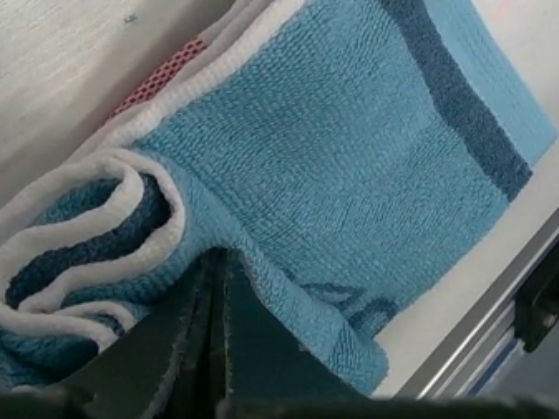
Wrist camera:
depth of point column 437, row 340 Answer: Roughly 0.33 m from the viewpoint.
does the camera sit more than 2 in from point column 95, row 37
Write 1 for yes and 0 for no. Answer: 1
